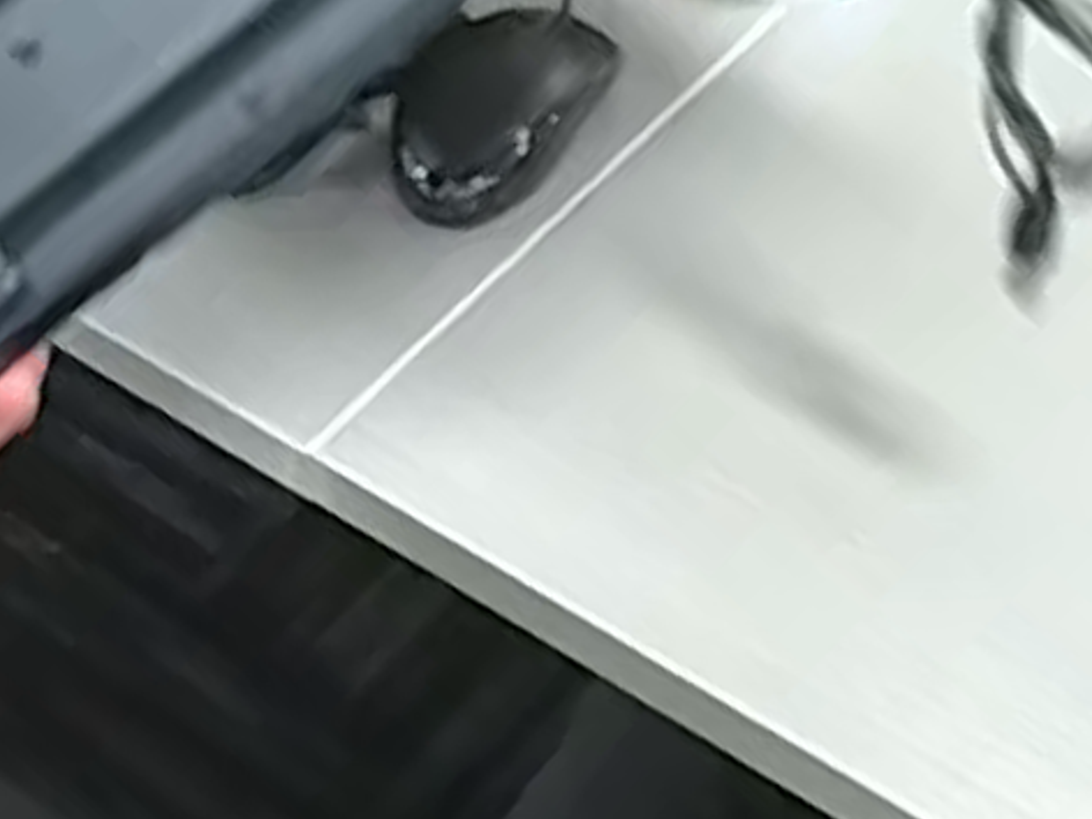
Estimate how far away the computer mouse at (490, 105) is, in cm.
63.2
